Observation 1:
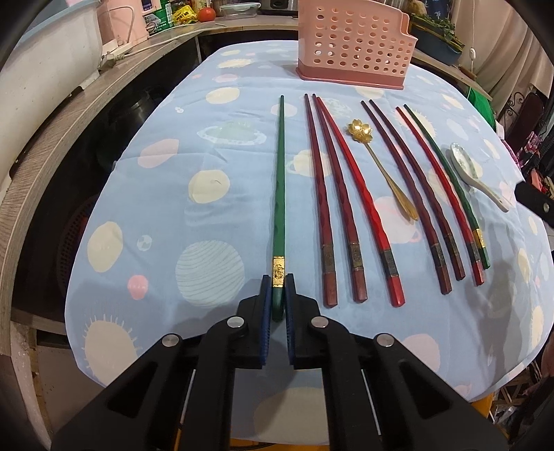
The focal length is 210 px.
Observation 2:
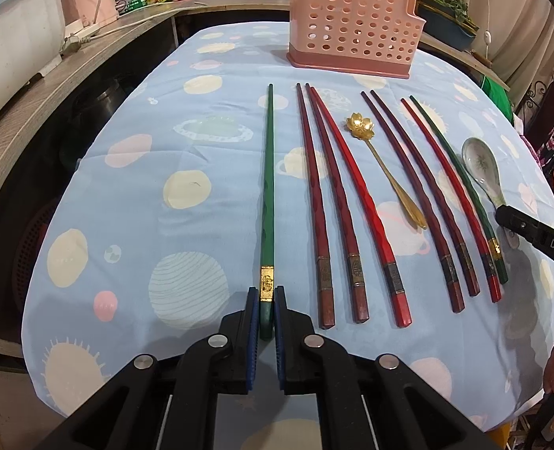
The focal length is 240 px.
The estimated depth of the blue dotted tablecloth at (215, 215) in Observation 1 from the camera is 15 cm.
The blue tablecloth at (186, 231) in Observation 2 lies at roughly 14 cm from the camera.
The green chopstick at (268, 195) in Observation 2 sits 16 cm from the camera.
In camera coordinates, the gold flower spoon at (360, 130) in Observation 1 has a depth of 19 cm.
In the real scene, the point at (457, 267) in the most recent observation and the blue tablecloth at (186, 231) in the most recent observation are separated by 19 cm, point to point.
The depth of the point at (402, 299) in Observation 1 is 12 cm.
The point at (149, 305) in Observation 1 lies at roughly 12 cm from the camera.
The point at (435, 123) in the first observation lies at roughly 22 cm from the camera.
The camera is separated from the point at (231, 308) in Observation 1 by 12 cm.
